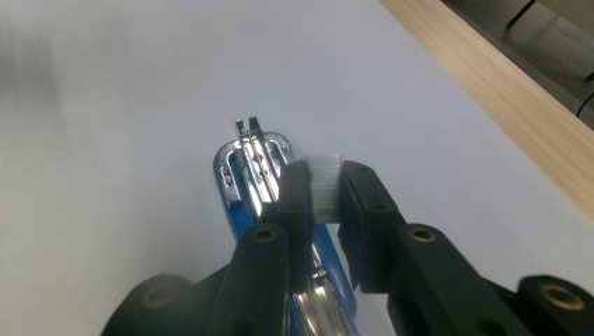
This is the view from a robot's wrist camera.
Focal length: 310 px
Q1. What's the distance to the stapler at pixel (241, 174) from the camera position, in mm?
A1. In this image, the depth of the stapler at pixel (241, 174) is roughly 195 mm.

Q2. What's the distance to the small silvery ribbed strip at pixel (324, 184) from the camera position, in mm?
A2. In this image, the depth of the small silvery ribbed strip at pixel (324, 184) is roughly 105 mm.

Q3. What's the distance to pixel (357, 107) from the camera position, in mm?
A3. In this image, the depth of pixel (357, 107) is roughly 254 mm.

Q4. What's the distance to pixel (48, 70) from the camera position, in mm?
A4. In this image, the depth of pixel (48, 70) is roughly 271 mm.

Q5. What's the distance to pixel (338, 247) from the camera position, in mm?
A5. In this image, the depth of pixel (338, 247) is roughly 193 mm.

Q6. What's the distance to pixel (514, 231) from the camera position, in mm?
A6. In this image, the depth of pixel (514, 231) is roughly 200 mm.

